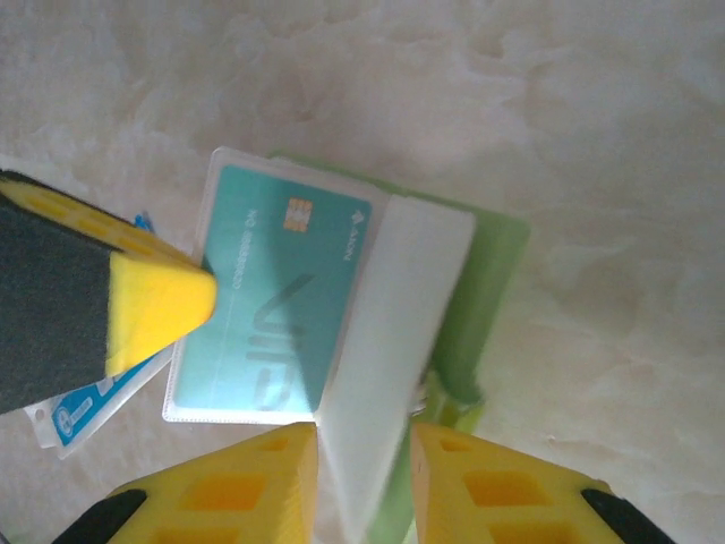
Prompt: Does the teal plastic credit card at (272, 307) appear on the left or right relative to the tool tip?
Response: left

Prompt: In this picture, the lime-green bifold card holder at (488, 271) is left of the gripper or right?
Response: right

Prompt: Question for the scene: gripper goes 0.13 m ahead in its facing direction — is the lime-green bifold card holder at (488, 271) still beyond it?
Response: no

